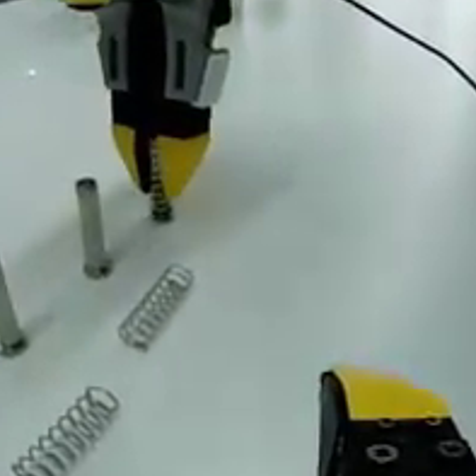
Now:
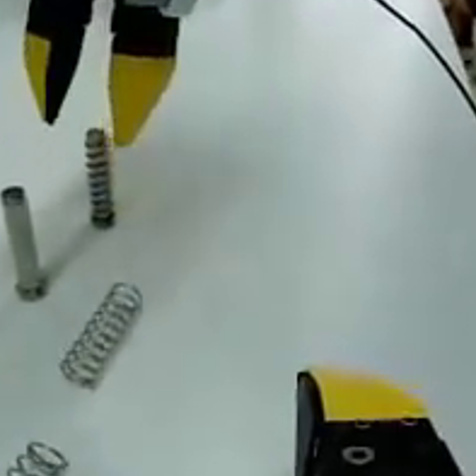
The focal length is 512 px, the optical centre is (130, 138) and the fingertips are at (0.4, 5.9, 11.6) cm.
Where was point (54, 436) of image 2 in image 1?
[110, 383]
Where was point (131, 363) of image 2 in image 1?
[181, 332]
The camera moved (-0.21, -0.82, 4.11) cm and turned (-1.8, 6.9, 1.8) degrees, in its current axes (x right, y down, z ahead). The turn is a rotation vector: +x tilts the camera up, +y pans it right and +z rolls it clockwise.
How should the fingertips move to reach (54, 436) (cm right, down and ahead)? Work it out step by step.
Same point in image 1: (110, 383)
Lens distortion: too large to triangulate
Depth: about 16.9 cm
Right of the camera: about -2.9 cm
Down from the camera: about 11.3 cm
From the fingertips = (right, down, depth) - fingertips = (-2.9, 11.3, 16.9) - (0.4, 5.9, 11.6) = (-3.3, 5.4, 5.3) cm
Would closing now pinch that exact spot? no
